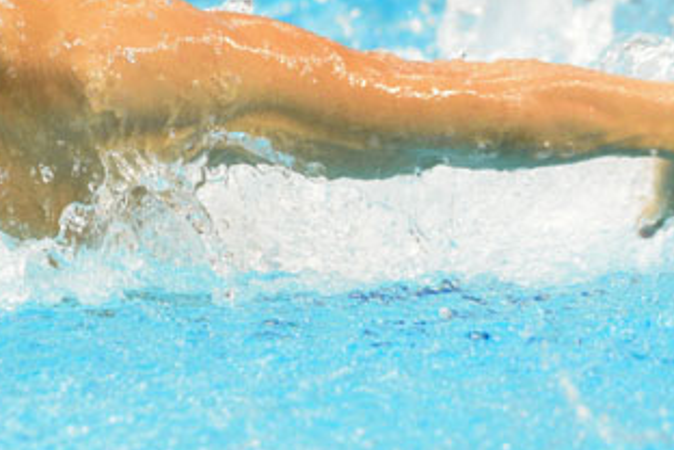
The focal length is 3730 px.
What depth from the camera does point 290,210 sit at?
5.40 m

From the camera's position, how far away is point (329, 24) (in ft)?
26.8

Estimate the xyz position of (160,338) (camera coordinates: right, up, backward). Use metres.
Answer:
(-0.23, -0.15, -4.80)

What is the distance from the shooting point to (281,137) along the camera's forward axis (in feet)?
15.6

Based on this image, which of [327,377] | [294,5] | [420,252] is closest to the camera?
[327,377]

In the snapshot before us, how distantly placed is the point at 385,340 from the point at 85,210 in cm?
48

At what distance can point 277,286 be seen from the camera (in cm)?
516

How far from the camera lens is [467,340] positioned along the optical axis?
15.6ft

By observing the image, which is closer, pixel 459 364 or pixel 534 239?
pixel 459 364

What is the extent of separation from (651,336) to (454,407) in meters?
0.46

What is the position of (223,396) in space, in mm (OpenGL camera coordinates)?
(-135, -204, -4441)

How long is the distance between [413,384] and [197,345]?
373 mm

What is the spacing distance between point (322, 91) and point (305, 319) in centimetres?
40

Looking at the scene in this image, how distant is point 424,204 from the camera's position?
5.56m

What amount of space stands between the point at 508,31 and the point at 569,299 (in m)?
2.59

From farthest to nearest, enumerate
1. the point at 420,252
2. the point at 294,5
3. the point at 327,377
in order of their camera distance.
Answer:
1. the point at 294,5
2. the point at 420,252
3. the point at 327,377

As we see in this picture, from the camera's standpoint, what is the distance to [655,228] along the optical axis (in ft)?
17.2

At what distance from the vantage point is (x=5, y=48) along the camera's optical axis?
4695 millimetres

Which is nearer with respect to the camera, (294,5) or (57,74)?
(57,74)

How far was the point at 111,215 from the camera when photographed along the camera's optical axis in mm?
4982

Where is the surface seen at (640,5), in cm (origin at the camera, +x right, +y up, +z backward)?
(64, 46, -790)

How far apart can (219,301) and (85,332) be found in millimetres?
263
